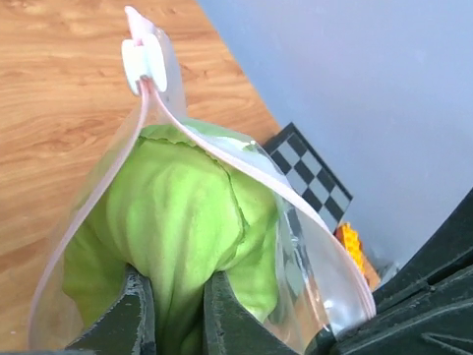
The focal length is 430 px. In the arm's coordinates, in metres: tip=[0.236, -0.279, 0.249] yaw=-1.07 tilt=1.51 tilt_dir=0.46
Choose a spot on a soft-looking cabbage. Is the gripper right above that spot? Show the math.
Soft-looking cabbage: at (186, 200)
Going straight down, the gripper lands at: (183, 272)
Error right in the image ≈ -0.021 m
Error up in the image ≈ 0.002 m
Image right, in the arm's axes = (cos(yaw), sin(yaw)) = (cos(-1.07), sin(-1.07)) = (0.480, -0.877)
Image up, in the arm's axes = (-sin(yaw), cos(yaw)) = (0.877, 0.480)
Move = error right × image right + error up × image up = -0.021 × (0.480, -0.877) + 0.002 × (0.877, 0.480) = (-0.008, 0.019) m
Goal = tip + move = (0.236, -0.279) + (-0.008, 0.019) = (0.228, -0.260) m
Distance to move = √((-0.008)² + 0.019²) = 0.021 m
Lined up (within 0.02 m)? 0.021 ≥ 0.02, so no
